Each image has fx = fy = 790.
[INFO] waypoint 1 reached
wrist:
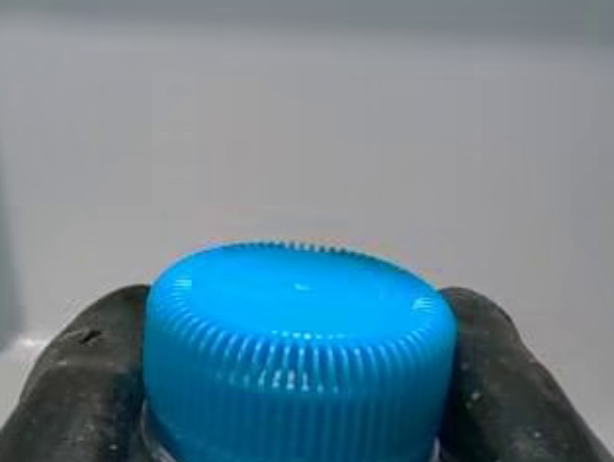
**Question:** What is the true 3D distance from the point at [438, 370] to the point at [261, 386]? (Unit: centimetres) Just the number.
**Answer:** 1.6

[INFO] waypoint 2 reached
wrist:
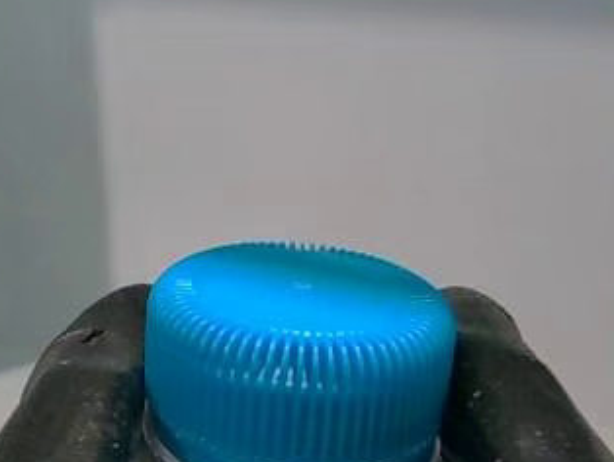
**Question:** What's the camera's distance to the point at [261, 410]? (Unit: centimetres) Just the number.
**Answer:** 6.6

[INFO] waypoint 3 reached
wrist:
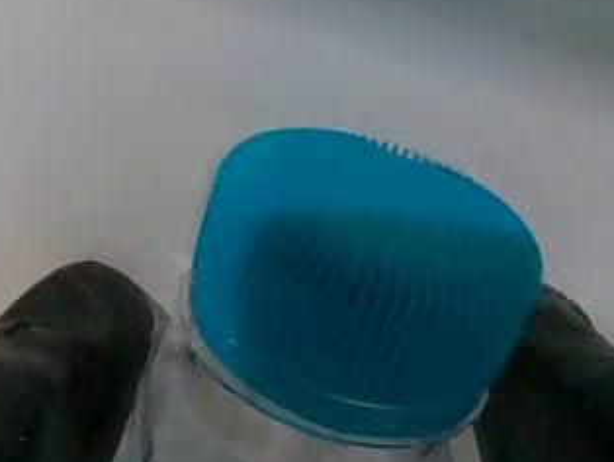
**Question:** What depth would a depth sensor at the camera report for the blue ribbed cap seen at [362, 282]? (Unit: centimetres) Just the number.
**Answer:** 7.6

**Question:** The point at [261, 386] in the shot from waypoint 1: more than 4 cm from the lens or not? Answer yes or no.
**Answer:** Yes

